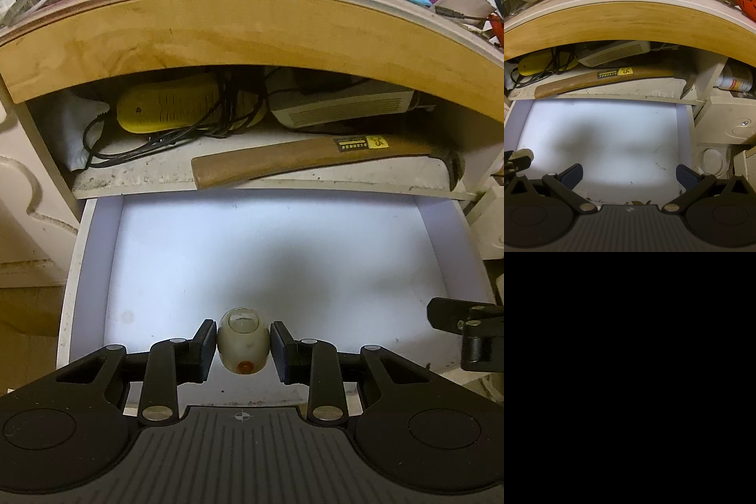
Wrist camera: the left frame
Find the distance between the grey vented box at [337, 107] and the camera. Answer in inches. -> 10.3
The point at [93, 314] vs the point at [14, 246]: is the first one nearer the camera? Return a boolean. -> True
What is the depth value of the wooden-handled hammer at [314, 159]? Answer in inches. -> 9.8
